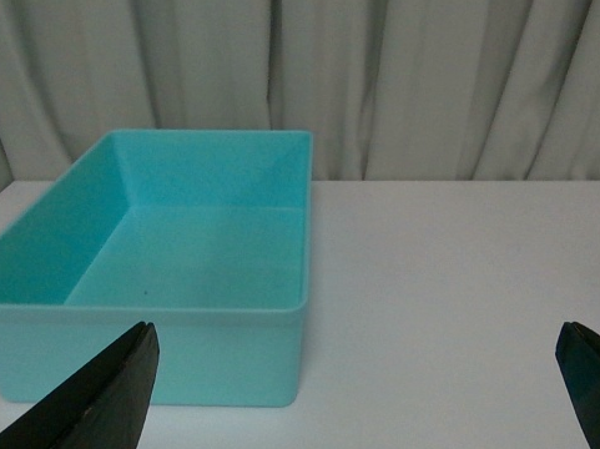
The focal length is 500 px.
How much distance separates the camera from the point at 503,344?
0.446 meters

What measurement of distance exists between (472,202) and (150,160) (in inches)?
16.73

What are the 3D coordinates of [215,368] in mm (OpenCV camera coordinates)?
(-59, 100, 345)

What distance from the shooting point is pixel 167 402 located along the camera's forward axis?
38.0 centimetres

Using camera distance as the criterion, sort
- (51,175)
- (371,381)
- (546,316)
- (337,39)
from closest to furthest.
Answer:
1. (371,381)
2. (546,316)
3. (337,39)
4. (51,175)

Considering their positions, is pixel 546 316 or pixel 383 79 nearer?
pixel 546 316

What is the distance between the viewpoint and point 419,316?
0.476 metres

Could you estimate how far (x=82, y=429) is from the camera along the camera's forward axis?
73 millimetres

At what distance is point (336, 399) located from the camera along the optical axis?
15.48 inches

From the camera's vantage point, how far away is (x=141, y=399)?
9.1 cm

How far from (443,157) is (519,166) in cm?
11.1

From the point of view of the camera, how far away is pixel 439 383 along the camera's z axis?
0.408m

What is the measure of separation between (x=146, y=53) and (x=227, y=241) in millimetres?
242

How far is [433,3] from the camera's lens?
1.783ft

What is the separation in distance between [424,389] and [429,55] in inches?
14.88

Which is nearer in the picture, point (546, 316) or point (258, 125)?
point (546, 316)

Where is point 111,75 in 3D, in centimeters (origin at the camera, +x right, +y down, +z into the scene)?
(-21.6, -17.1, 57.0)

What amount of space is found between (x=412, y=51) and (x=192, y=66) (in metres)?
0.254

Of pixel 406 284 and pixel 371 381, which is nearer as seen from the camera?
pixel 371 381

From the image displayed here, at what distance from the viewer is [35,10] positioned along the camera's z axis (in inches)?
21.84

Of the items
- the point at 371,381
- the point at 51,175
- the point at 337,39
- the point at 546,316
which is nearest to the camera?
the point at 371,381

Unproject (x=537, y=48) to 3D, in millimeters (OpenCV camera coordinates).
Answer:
(276, -206, 573)

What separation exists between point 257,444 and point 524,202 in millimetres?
504
